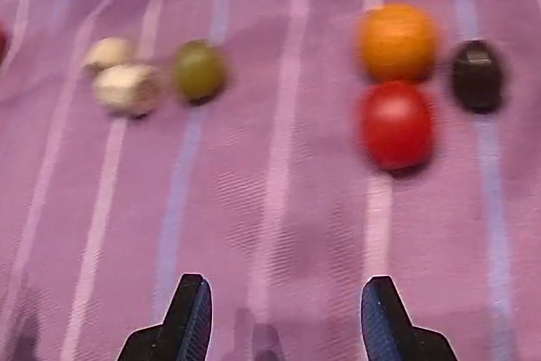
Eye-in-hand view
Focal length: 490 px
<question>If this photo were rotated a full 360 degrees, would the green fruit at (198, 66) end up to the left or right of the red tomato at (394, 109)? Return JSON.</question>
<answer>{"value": "left"}</answer>
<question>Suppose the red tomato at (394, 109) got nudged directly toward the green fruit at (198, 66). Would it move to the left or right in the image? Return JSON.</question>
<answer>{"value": "left"}</answer>
